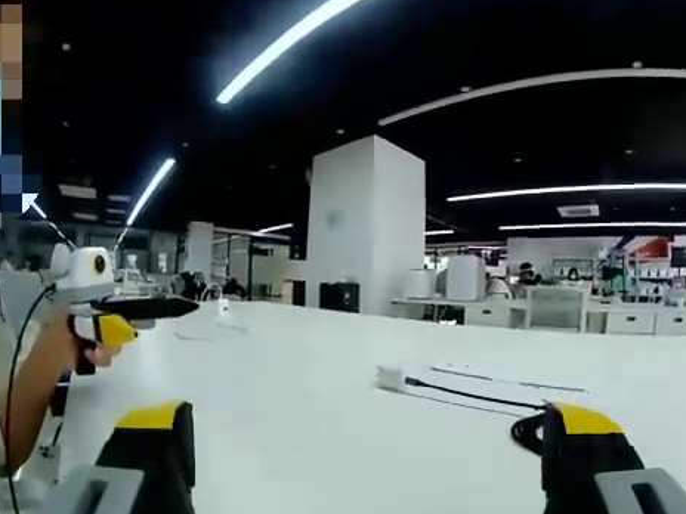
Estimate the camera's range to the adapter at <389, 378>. The camera is 43.2 centimetres from the adapter at <389, 378>.
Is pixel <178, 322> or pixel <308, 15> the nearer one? The nearer one is pixel <178, 322>.
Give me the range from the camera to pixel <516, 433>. I'd estimate 25.0 centimetres.
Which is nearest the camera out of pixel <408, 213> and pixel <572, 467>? Going with pixel <572, 467>.
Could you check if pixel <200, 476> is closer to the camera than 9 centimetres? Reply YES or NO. NO
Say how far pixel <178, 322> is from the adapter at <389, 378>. They're about 83.0 centimetres apart.
